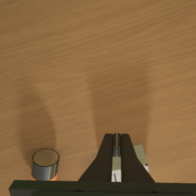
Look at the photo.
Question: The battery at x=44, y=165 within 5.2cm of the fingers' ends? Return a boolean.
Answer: false

